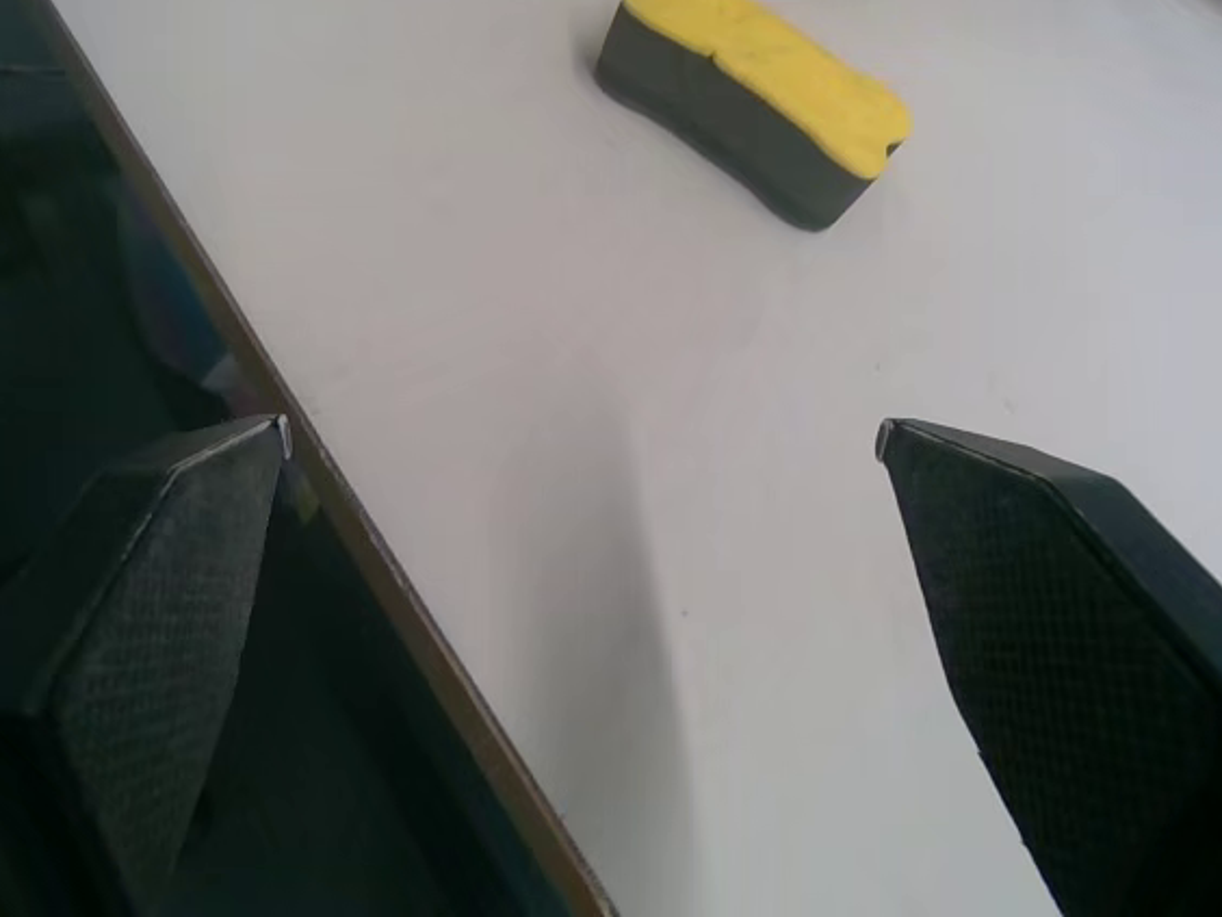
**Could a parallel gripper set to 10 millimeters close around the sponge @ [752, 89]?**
nope

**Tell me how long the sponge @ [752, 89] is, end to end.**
It comes to about 72 millimeters.

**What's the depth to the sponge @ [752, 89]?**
It's 199 millimeters away.

